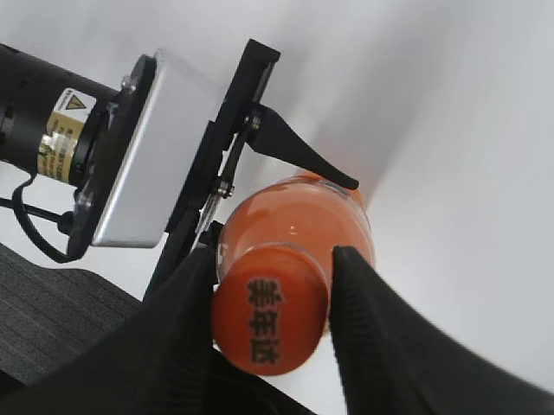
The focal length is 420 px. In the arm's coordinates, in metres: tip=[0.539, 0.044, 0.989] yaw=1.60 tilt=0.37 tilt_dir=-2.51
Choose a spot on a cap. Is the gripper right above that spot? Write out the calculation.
Cap: at (269, 321)
Going straight down, the gripper lands at: (275, 280)
Offset right in the picture ≈ 0.003 m
Offset up in the picture ≈ -0.003 m
Picture right, in the arm's axes = (cos(yaw), sin(yaw)) = (cos(1.60), sin(1.60)) = (-0.029, 1.000)
Picture up, in the arm's axes = (-sin(yaw), cos(yaw)) = (-1.000, -0.029)
Move = offset right × picture right + offset up × picture up = 0.003 × (-0.029, 1.000) + (-0.003) × (-1.000, -0.029) = (0.003, 0.003) m
New position = tip + move = (0.539, 0.044) + (0.003, 0.003) = (0.542, 0.047) m
Distance to move = √(0.003² + 0.003²) = 0.004 m
Lined up (within 0.02 m)? 0.004 < 0.02, so yes
